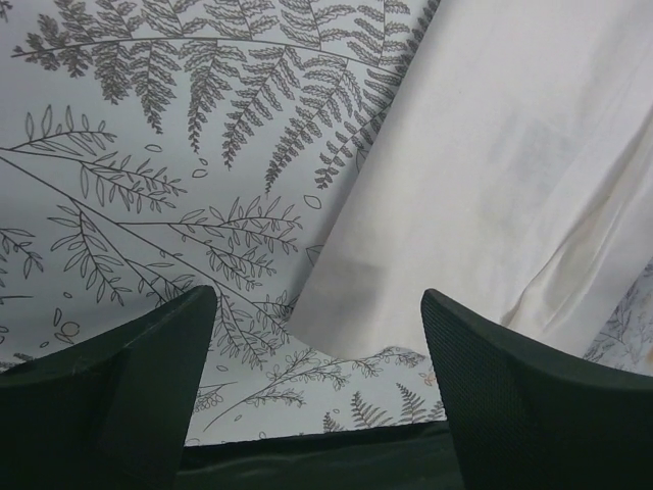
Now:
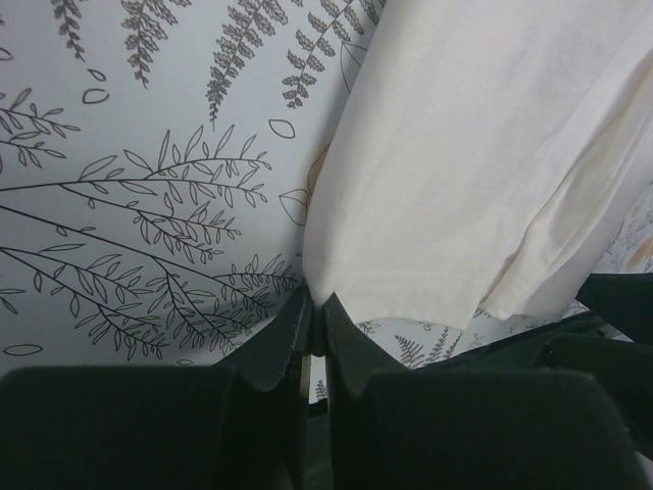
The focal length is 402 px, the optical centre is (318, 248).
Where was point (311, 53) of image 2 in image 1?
[336, 155]
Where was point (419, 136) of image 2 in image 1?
[415, 215]
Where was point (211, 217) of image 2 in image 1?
[257, 258]
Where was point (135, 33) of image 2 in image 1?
[228, 139]
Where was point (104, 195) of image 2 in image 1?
[192, 234]
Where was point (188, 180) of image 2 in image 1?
[245, 230]
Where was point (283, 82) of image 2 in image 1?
[315, 172]
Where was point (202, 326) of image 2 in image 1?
[239, 340]
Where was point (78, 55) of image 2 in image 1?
[195, 150]
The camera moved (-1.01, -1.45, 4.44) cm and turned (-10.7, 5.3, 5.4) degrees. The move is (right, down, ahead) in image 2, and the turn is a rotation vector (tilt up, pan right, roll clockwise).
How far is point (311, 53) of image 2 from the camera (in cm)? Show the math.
Same point in image 1: (336, 155)
Lens distortion: small
Without the rotation = (336, 155) rotated by (10.7, -5.3, -5.4) degrees = (286, 72)
Shift in x = 286 − 311 = -25 px
Pixels from centre = 286 − 318 = -32 px
Depth = (focal length × move right − pixels from centre × move ahead) ÷ shift = (402 × (-1.01) − (-32) × 4.44) ÷ (-25) = (-406.02 − (-142.08)) ÷ (-25) = -263.94 ÷ (-25) = 10.6 cm
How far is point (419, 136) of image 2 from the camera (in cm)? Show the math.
Same point in image 1: (415, 215)
Lens distortion: small
Without the rotation = (415, 215) rotated by (10.7, -5.3, -5.4) degrees = (372, 131)
Shift in x = 372 − 419 = -47 px
Pixels from centre = 372 − 318 = 54 px
Depth = (focal length × move right − pixels from centre × move ahead) ÷ shift = (402 × (-1.01) − 54 × 4.44) ÷ (-47) = (-406.02 − 239.76) ÷ (-47) = -645.78 ÷ (-47) = 13.7 cm
